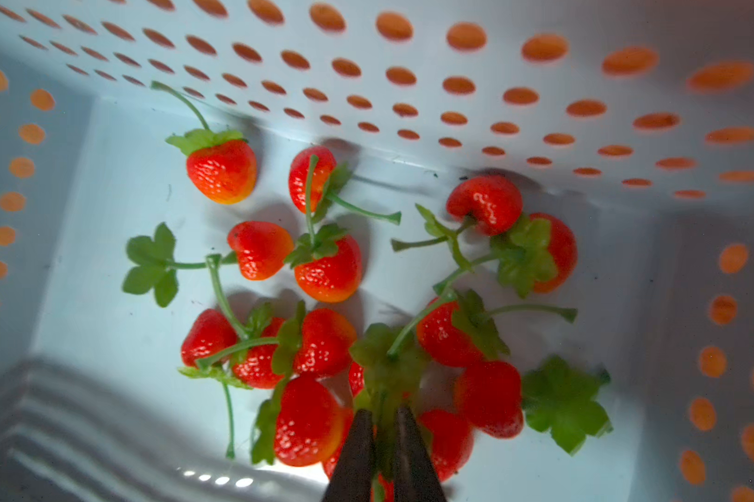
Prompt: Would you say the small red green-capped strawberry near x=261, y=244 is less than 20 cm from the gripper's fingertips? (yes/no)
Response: yes

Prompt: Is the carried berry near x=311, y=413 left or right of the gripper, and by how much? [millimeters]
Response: left by 27 mm

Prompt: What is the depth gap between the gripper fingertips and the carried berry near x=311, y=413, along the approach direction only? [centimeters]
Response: 1.4 cm

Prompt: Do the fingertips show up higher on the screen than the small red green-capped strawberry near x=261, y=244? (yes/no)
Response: no

